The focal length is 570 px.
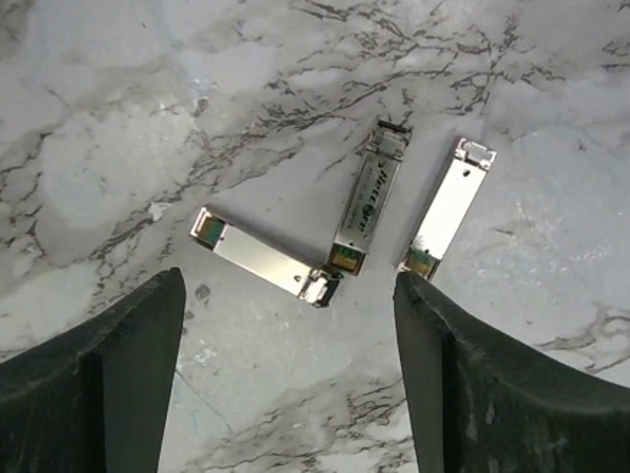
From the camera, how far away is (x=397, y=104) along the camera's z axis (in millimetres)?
203

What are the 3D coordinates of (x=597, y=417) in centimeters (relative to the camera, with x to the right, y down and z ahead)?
(2.3, 1.5, 4.6)

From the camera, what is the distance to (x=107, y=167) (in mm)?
217

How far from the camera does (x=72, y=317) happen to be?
0.235 m

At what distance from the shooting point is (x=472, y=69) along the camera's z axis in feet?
0.649

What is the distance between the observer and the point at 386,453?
0.240m

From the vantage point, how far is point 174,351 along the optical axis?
0.490 feet

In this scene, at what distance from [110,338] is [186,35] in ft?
0.450

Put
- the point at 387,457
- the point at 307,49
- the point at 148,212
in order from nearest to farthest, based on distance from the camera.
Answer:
1. the point at 307,49
2. the point at 148,212
3. the point at 387,457

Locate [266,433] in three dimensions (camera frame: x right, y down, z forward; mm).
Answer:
(-21, 83, 242)

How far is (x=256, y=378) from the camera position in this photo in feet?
0.774

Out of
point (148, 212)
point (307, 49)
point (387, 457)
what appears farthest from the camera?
point (387, 457)

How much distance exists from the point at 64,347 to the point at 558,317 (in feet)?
0.605

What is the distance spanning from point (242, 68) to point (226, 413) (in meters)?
0.142

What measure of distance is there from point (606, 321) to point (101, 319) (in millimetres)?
189

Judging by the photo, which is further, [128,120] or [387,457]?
[387,457]

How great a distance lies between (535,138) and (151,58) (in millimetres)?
143

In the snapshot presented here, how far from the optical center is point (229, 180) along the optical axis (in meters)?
0.215

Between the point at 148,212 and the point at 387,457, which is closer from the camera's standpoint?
the point at 148,212

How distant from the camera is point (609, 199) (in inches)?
8.12

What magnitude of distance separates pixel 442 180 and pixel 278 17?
83 millimetres

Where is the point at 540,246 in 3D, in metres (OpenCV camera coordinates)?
(0.085, 0.004, 0.213)

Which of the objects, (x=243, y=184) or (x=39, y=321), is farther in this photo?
(x=39, y=321)
